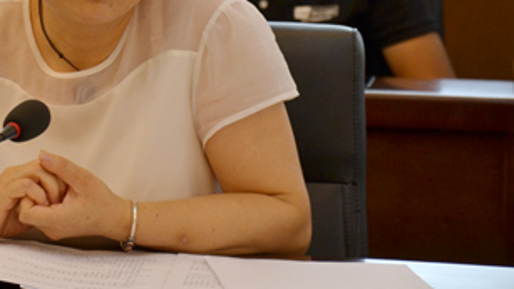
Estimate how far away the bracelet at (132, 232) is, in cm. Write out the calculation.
Edge pixels: (137, 203), (125, 251)
Real size ≈ 4.6 cm
Size in pixels = √((137 − 125)² + (251 − 203)²) = 49 px
Focal length ≈ 3650 px
Depth = focal length × real size / size in pixels = 3650 × 4.6 / 49 = 342.7 cm
